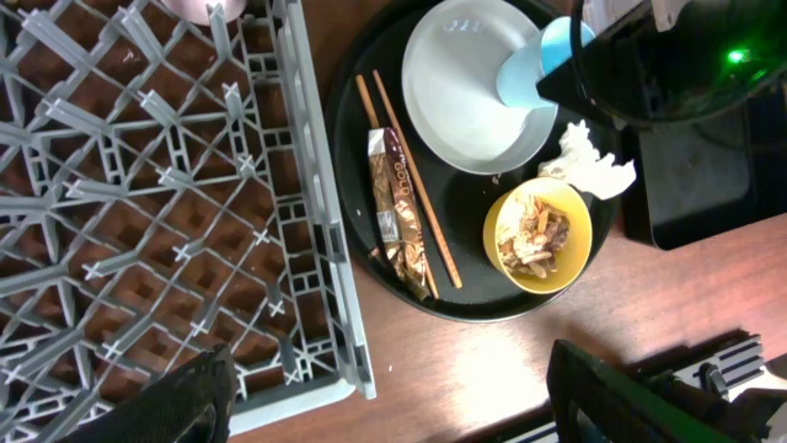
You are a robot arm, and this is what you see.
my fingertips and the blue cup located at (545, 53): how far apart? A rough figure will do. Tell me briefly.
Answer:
It measures 14 inches.
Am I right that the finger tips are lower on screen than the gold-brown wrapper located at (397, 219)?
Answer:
Yes.
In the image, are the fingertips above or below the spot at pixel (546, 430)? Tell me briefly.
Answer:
In the image, the fingertips are above the spot at pixel (546, 430).
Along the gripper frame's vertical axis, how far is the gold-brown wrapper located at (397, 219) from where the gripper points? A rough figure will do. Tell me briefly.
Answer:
Move 4 inches down.
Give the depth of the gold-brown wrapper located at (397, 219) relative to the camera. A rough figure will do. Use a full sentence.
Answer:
The camera is 15 inches from the gold-brown wrapper located at (397, 219).
